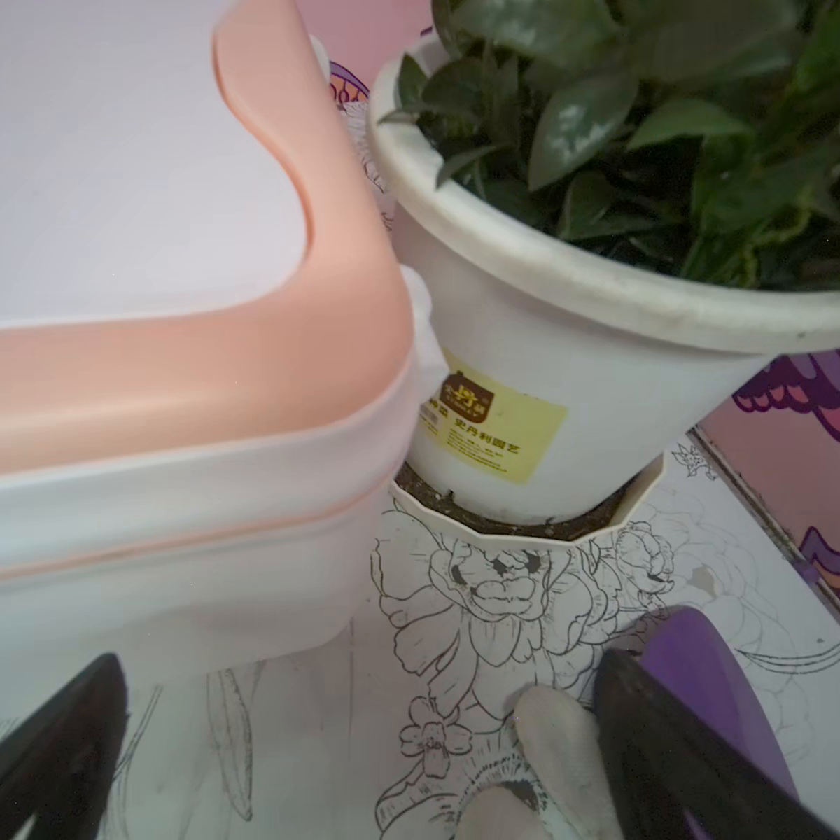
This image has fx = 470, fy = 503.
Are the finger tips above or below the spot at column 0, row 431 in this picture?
below
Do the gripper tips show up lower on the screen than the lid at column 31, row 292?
yes
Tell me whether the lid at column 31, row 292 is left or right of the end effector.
left
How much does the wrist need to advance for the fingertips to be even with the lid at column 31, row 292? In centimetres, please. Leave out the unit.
0.8
